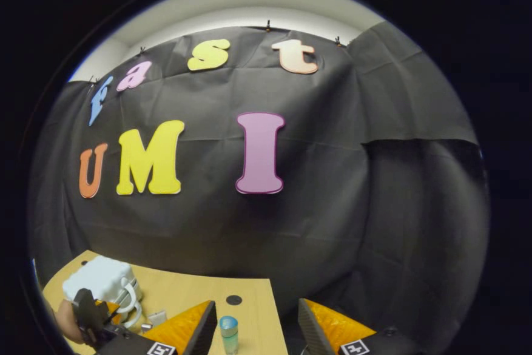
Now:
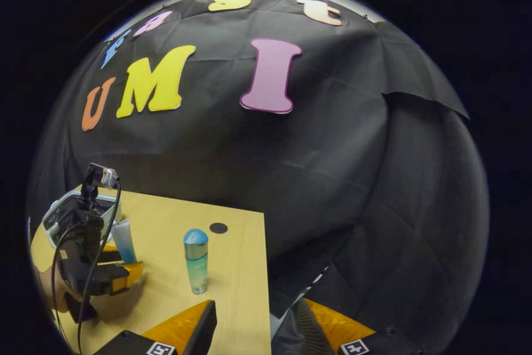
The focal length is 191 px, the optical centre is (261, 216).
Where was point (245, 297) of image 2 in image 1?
[270, 354]
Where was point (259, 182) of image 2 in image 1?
[263, 253]
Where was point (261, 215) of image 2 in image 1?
[267, 280]
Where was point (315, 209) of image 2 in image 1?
[315, 267]
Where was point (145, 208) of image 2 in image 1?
[163, 285]
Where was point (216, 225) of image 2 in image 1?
[231, 297]
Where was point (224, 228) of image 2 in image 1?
[239, 299]
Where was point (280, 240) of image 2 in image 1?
[288, 299]
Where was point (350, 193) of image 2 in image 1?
[344, 248]
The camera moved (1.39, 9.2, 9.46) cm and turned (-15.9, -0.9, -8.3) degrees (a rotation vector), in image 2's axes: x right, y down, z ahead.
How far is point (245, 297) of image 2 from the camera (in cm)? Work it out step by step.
In image 1: (270, 354)
Lens distortion: too large to triangulate
Depth by eye ≈ 37.0 cm
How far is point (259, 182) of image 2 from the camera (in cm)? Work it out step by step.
In image 1: (263, 253)
Lens distortion: too large to triangulate
Depth by eye ≈ 64.9 cm
